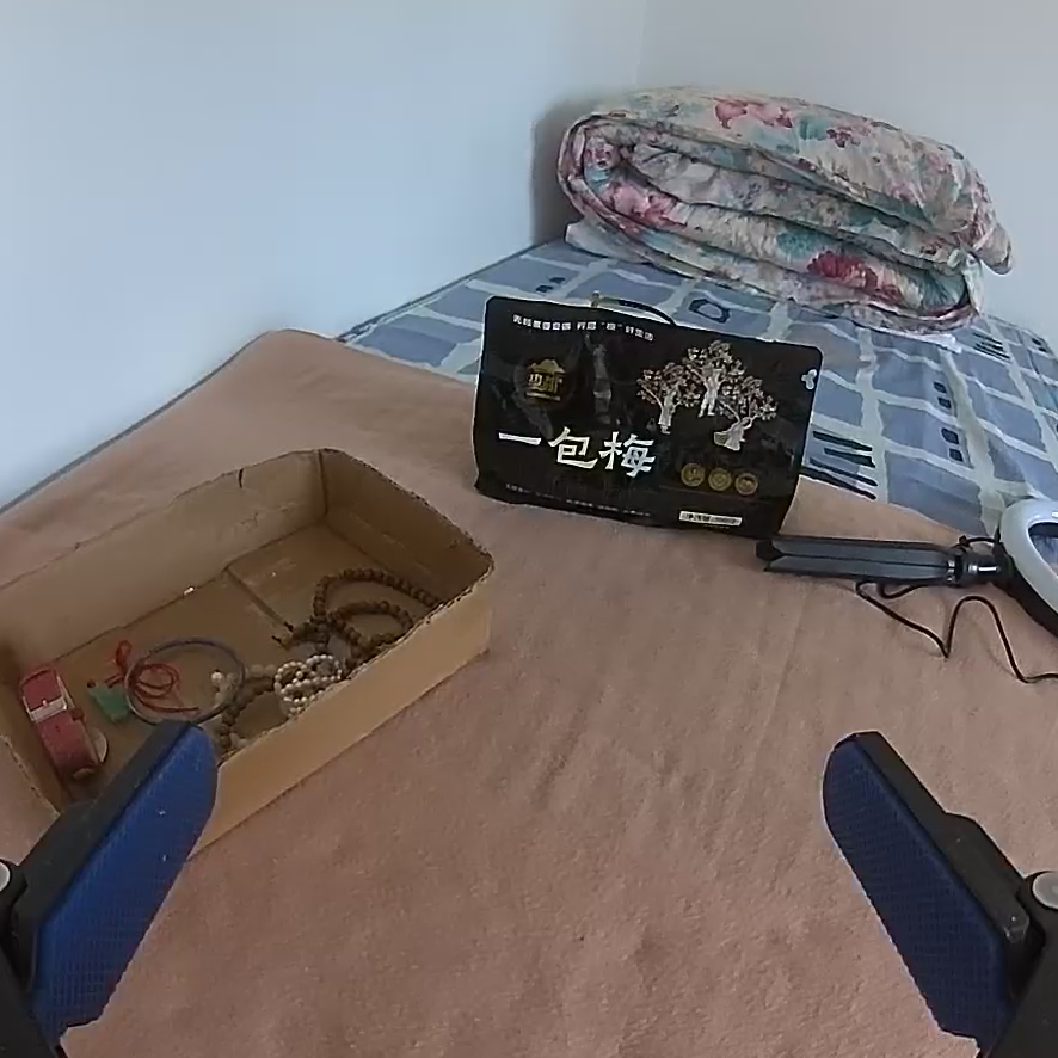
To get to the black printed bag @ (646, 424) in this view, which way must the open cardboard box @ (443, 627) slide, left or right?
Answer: right
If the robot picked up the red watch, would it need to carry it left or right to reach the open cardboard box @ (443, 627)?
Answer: right
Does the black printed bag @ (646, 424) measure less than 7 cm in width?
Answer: no
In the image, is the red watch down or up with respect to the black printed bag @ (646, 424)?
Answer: down
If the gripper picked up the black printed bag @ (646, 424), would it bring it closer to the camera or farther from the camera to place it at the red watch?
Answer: closer
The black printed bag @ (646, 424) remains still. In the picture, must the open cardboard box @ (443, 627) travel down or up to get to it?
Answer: up
